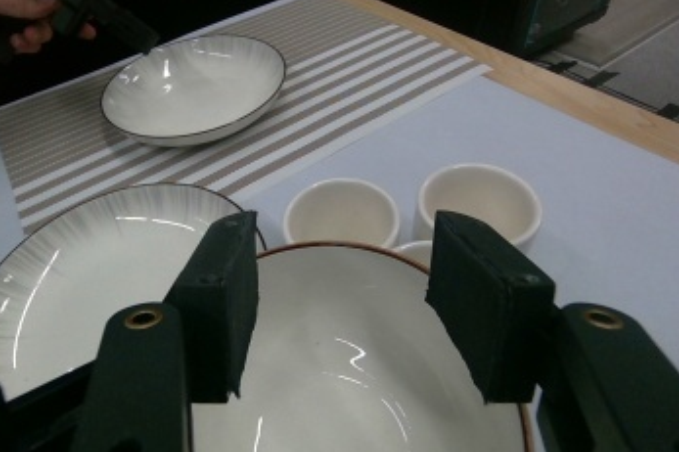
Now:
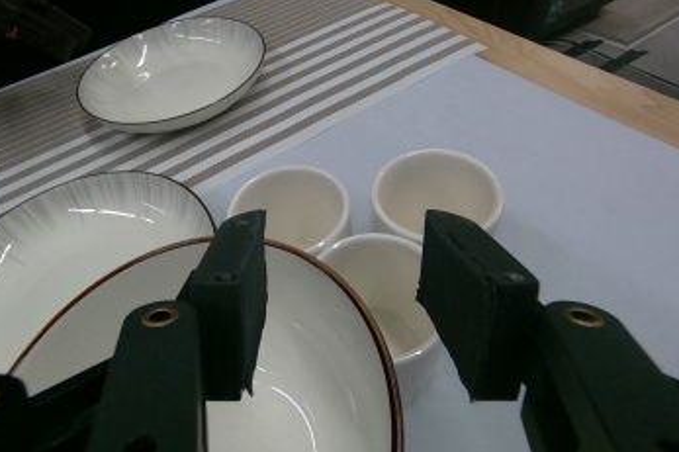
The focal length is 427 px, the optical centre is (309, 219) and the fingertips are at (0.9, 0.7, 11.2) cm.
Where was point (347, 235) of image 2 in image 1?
[401, 243]
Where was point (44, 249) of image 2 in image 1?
[83, 260]
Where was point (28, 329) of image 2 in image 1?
[75, 339]
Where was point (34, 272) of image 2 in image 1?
[75, 283]
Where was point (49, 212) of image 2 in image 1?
[87, 223]
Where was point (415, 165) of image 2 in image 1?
[456, 178]
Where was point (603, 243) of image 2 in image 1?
[624, 253]
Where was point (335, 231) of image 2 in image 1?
[390, 240]
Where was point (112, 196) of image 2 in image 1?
[149, 207]
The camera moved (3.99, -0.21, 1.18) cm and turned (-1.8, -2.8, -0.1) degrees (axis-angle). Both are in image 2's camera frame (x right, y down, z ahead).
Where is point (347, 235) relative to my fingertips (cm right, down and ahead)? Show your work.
Same point in image 1: (401, 243)
Lens distortion: small
Corrected for the turn = (401, 243) rotated by (1.8, 2.8, 0.1) degrees = (423, 230)
Parallax in x = 423 - 347 = 76 px
Pixels from centre = 423 - 309 = 114 px
Depth = (focal length * move right - pixels from centre * move ahead) / parallax = (427 * 3.99 - 114 * 1.18) / 76 = (1703.73 - 134.52) / 76 = 1569.21 / 76 = 20.6 cm
Right of the camera = (x - centre x) * depth / focal length = (347 - 309) * 20.6 / 427 = 1.8 cm
Down from the camera = (y - centre y) * depth / focal length = (235 - 219) * 20.6 / 427 = 0.8 cm
Offset = (right, down, depth) - fingertips = (1.8, 0.8, 20.6) - (0.9, 0.7, 11.2) = (0.9, 0.1, 9.4) cm
If I closed now, would that point be between the fingertips? no
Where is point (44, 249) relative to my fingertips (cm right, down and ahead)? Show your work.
Same point in image 1: (83, 260)
Lens distortion: small
Corrected for the turn = (83, 260) rotated by (1.8, 2.8, 0.1) degrees = (110, 245)
Parallax in x = 110 - 44 = 66 px
Pixels from centre = 110 - 309 = -199 px
Depth = (focal length * move right - pixels from centre * move ahead) / parallax = (427 * 3.99 - (-199) * 1.18) / 66 = (1703.73 - (-234.82)) / 66 = 1938.55 / 66 = 29.4 cm
Right of the camera ~ -18.5 cm
Down from the camera ~ 2.1 cm
Offset = (right, down, depth) - fingertips = (-18.5, 2.1, 29.4) - (0.9, 0.7, 11.2) = (-19.4, 1.4, 18.2) cm
If I closed now, would that point be between the fingertips? no
